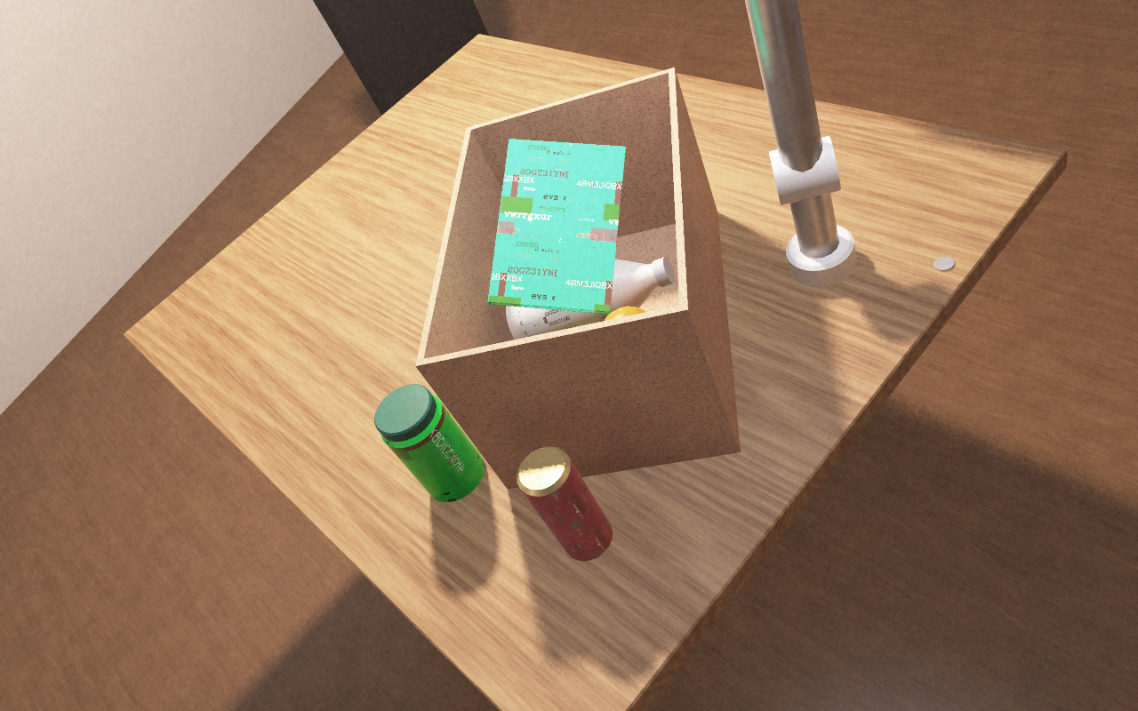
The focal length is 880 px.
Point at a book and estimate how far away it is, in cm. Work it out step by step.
Pixel: (557, 227)
Edges: (548, 309), (564, 142)
Size in the image = √((564 - 548)² + (309 - 142)²) = 168 px
Actual size ≈ 18.9 cm
Depth = focal length × actual size / size in the image = 880 × 18.9 / 168 = 99.0 cm
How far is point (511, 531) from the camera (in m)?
0.932
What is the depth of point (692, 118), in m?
1.297
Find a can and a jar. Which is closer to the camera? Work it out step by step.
Can: at (564, 503), depth ≈ 80.0 cm
Jar: at (429, 443), depth ≈ 90.8 cm
Compare the depths: 80.0 < 90.8
Closer: can
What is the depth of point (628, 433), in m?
0.881
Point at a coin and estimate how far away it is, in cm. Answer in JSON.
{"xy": [943, 263], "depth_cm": 95.9}
